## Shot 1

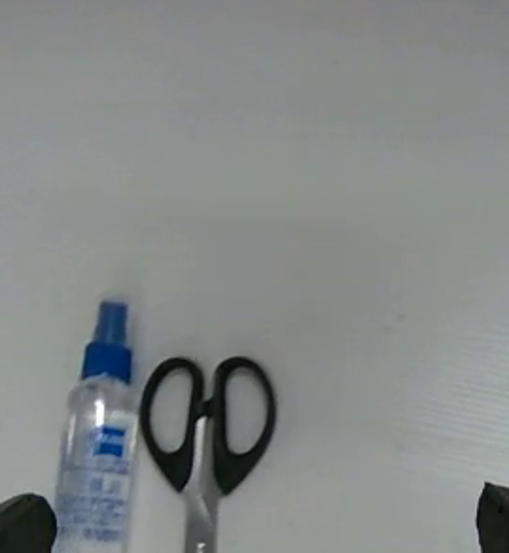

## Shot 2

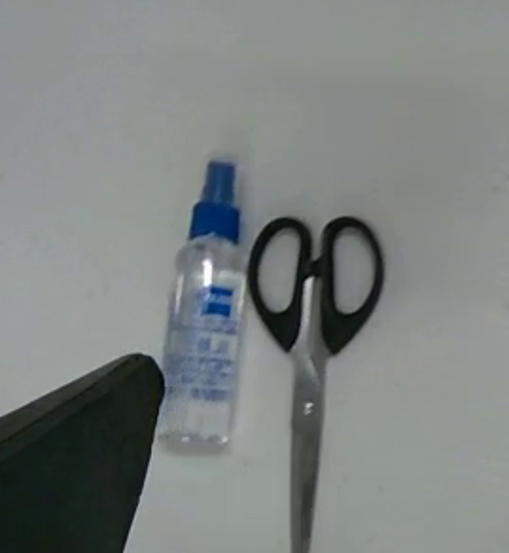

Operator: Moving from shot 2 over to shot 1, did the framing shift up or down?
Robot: up
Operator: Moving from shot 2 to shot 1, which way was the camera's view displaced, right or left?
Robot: right
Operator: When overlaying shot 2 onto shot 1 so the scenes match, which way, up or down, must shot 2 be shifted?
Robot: down
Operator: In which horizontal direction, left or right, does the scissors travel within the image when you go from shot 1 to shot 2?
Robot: right
